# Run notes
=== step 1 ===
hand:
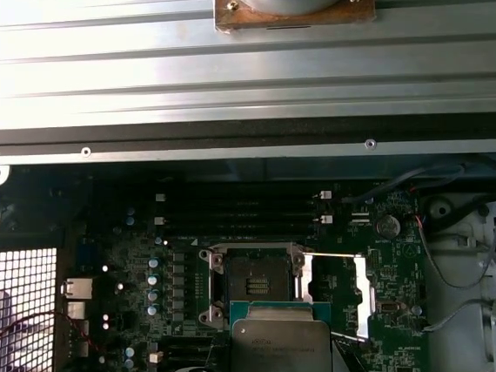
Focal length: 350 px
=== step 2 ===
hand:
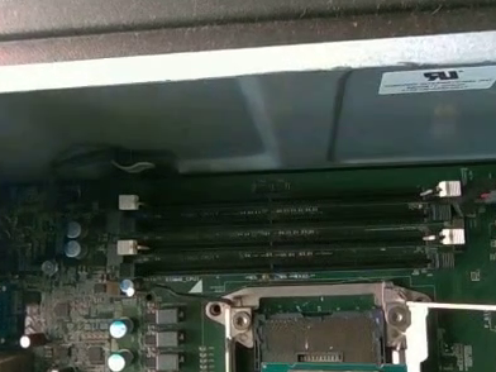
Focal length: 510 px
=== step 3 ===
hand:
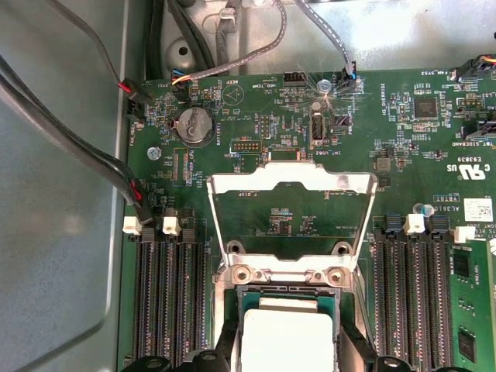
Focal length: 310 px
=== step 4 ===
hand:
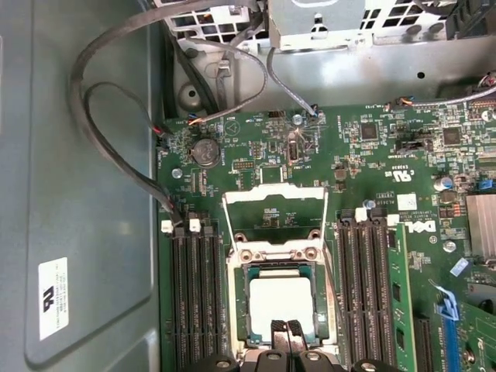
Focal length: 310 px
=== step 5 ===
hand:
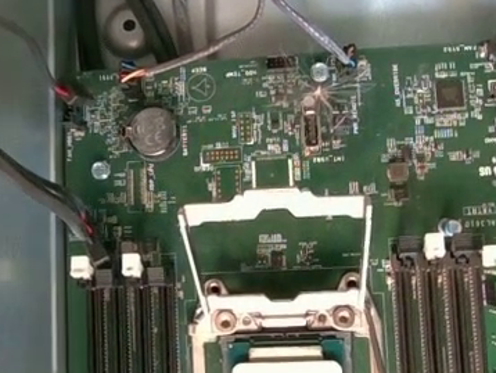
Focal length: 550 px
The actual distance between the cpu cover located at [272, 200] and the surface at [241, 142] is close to 6.5 cm.
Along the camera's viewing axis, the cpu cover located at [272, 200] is 17.0 cm out.
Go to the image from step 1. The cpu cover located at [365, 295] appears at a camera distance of 29.4 cm.
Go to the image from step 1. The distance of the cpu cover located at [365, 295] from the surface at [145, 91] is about 28.1 cm.
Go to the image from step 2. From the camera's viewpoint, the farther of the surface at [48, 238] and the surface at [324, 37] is the surface at [48, 238].
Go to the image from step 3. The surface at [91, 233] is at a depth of 14.7 cm.
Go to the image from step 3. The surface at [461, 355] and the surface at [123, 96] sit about 21.1 cm from each other.
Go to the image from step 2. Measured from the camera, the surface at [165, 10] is 9.4 cm away.
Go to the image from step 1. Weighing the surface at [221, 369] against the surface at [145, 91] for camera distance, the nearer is the surface at [221, 369].
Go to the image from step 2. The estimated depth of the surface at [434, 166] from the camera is 22.9 cm.
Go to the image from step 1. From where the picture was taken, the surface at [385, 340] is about 28.9 cm away.
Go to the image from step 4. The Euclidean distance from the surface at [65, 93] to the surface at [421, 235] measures 23.5 cm.
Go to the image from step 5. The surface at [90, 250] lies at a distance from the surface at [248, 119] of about 8.2 cm.
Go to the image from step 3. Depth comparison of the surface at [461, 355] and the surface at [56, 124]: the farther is the surface at [461, 355].
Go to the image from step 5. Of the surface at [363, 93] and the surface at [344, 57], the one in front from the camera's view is the surface at [344, 57].
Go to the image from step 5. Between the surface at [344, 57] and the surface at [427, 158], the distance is 5.8 cm.
